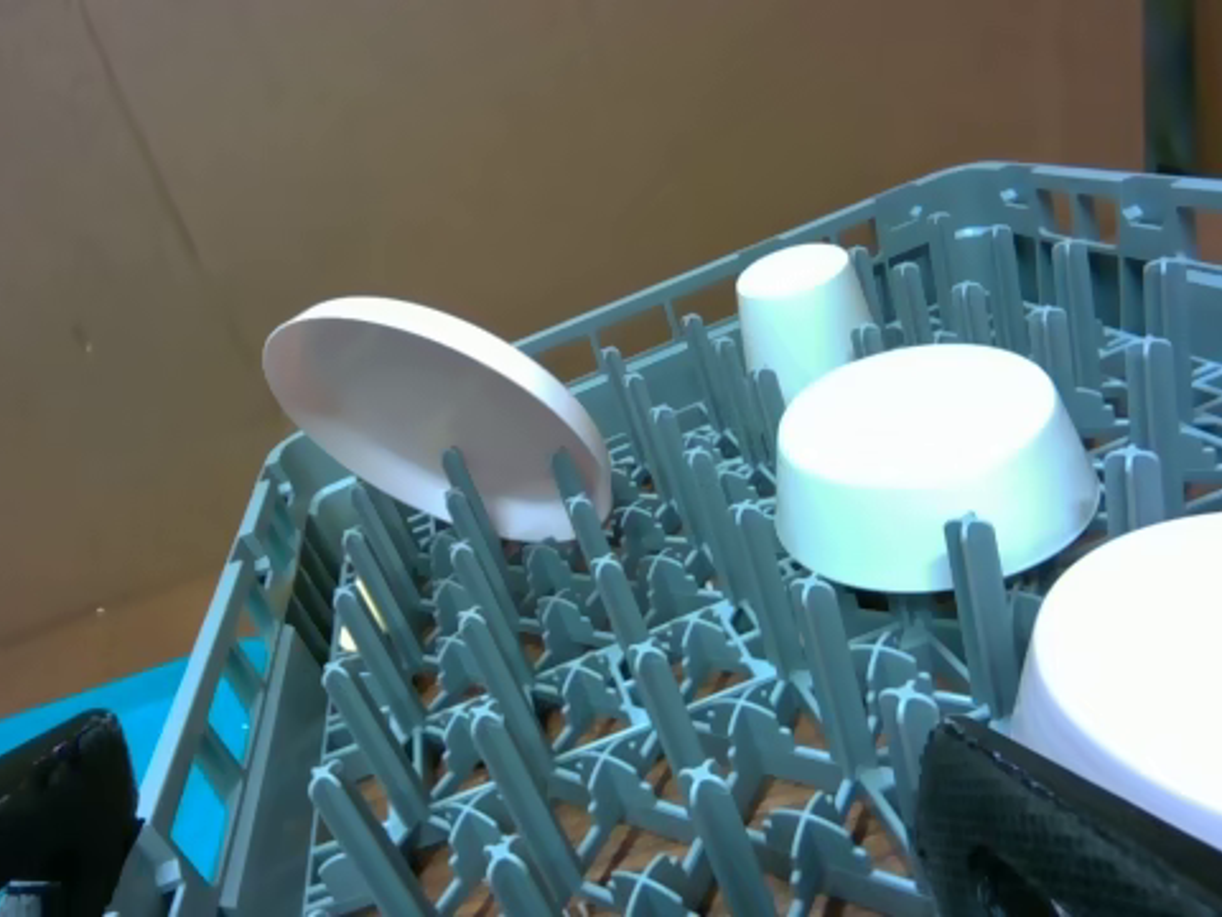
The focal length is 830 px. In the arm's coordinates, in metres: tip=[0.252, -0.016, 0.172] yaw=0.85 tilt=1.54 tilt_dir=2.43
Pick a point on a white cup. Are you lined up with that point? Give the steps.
White cup: at (803, 306)
Spot straight below the gripper: below the image
Error right in the image ≈ 0.115 m
Error up in the image ≈ 0.324 m
Image right, in the arm's axes = (cos(yaw), sin(yaw)) = (cos(0.85), sin(0.85)) = (0.660, 0.751)
Image up, in the arm's axes = (-sin(yaw), cos(yaw)) = (-0.751, 0.660)
Move = error right · image right + error up · image up = 0.115 · (0.660, 0.751) + 0.324 · (-0.751, 0.660) = (-0.167, 0.300) m
New position = tip + move = (0.252, -0.016) + (-0.167, 0.300) = (0.085, 0.284) m
Distance to move = √((-0.167)² + 0.300²) = 0.343 m
Lined up (within 0.02 m)? 0.343 ≥ 0.02, so no
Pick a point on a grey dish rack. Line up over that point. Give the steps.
Grey dish rack: at (612, 734)
Spot straight below the gripper: below the image
Error right in the image ≈ -0.027 m
Error up in the image ≈ 0.179 m
Image right, in the arm's axes = (cos(yaw), sin(yaw)) = (cos(0.85), sin(0.85)) = (0.660, 0.751)
Image up, in the arm's axes = (-sin(yaw), cos(yaw)) = (-0.751, 0.660)
Move = error right · image right + error up · image up = -0.027 · (0.660, 0.751) + 0.179 · (-0.751, 0.660) = (-0.152, 0.098) m
New position = tip + move = (0.252, -0.016) + (-0.152, 0.098) = (0.100, 0.082) m
Distance to move = √((-0.152)² + 0.098²) = 0.181 m
Lined up already (within 0.02 m)? 0.181 ≥ 0.02, so no
